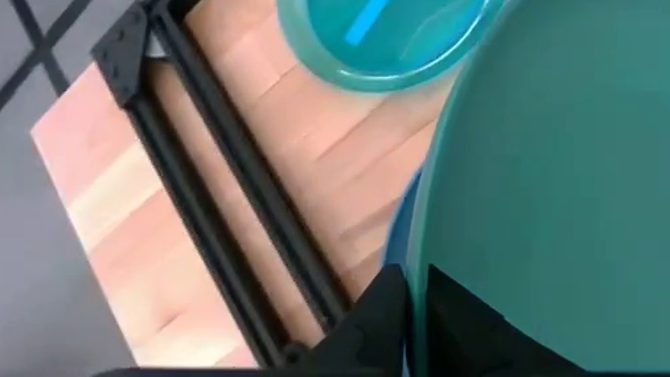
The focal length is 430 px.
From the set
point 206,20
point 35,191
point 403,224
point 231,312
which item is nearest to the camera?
point 403,224

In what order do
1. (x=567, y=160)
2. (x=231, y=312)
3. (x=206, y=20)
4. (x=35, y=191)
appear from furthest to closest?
1. (x=35, y=191)
2. (x=206, y=20)
3. (x=231, y=312)
4. (x=567, y=160)

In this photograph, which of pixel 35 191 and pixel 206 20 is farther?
pixel 35 191

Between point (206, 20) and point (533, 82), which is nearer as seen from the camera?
point (533, 82)

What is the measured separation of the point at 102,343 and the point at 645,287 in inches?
67.12

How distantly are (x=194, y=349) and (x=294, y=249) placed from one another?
0.111 metres

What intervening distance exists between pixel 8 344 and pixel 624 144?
2.131 meters

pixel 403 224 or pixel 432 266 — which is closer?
pixel 432 266

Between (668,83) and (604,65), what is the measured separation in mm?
29

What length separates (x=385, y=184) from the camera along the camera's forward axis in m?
0.276

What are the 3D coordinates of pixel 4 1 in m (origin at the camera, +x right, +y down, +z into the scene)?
(-1.311, -0.741, 1.828)

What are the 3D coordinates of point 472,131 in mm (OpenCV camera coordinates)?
(38, -15, 115)

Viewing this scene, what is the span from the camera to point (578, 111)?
0.127 m

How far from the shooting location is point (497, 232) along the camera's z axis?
0.386 feet

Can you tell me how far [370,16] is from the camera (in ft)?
0.931

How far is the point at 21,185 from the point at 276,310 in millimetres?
1796

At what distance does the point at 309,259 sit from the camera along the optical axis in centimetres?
27.6

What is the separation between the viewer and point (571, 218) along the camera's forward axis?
12.6 cm

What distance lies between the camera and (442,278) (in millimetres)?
93

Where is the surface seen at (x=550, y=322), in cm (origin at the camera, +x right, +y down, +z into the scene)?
(6.5, 4.0, 12.3)

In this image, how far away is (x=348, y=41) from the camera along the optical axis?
289 mm

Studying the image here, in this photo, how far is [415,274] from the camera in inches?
3.71

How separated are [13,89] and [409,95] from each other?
6.611 ft
